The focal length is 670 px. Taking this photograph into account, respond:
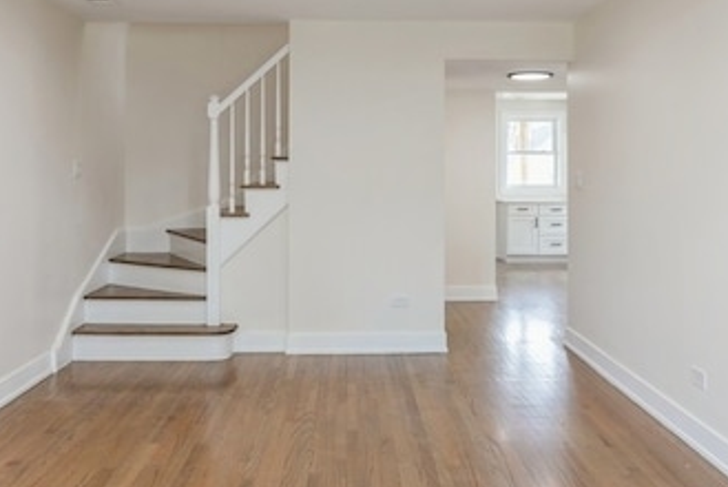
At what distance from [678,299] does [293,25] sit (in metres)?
3.05

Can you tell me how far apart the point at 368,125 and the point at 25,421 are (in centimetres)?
281

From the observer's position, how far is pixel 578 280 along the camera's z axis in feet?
16.0

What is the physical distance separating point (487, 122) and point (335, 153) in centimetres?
281

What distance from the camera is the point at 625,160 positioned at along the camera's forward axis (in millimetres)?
3998

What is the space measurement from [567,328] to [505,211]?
189 inches

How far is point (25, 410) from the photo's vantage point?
3777mm

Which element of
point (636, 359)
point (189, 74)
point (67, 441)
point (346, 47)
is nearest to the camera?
point (67, 441)

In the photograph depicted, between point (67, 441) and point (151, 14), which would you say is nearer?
point (67, 441)

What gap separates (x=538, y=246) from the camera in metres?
9.89

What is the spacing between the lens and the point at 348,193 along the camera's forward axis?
487 centimetres

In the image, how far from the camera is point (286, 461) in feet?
10.3

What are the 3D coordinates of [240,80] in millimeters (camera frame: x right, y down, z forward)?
(-1105, -1466, 5912)

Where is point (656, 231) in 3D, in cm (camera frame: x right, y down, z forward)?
(157, -8, 361)

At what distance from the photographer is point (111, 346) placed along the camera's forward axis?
4737 millimetres

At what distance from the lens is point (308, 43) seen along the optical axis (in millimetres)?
4716

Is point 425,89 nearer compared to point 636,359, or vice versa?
point 636,359

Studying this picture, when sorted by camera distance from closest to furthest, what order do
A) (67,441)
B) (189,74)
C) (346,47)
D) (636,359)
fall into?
1. (67,441)
2. (636,359)
3. (346,47)
4. (189,74)

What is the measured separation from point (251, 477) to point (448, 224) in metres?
4.54

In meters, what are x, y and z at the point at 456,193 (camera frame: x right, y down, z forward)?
(0.99, -0.55, 7.13)

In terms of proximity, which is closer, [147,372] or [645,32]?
[645,32]

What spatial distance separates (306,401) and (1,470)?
1.54 metres

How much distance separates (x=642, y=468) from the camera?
9.99ft
